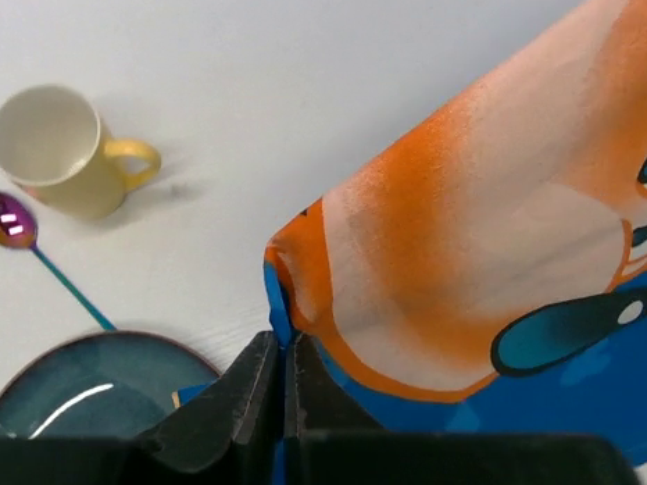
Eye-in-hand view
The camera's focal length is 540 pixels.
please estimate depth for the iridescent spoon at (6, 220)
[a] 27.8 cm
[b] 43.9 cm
[b] 43.9 cm

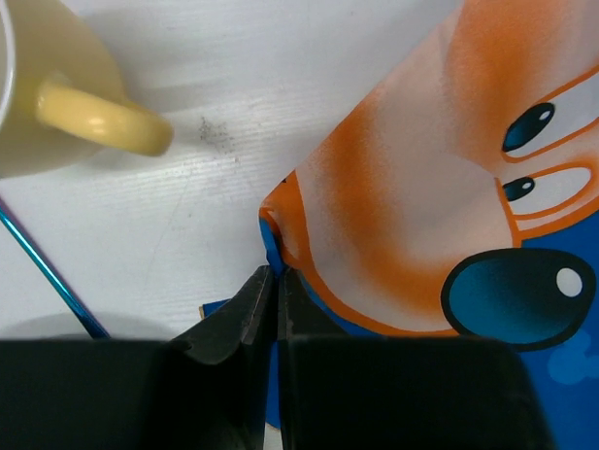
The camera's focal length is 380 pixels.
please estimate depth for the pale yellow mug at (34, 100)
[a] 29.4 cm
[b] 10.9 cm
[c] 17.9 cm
[b] 10.9 cm

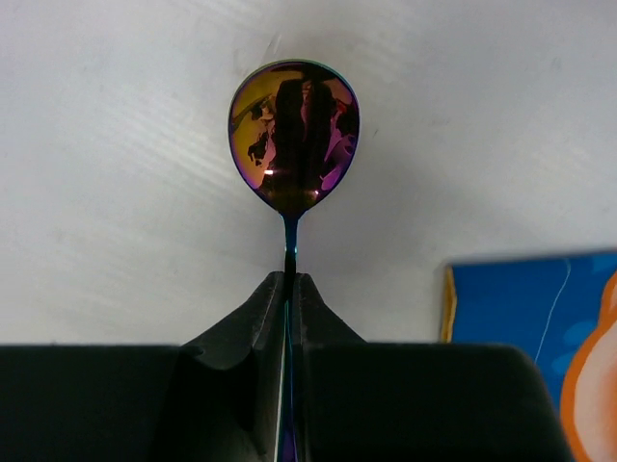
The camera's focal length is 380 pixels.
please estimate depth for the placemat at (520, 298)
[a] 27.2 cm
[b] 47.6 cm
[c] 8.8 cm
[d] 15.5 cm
[d] 15.5 cm

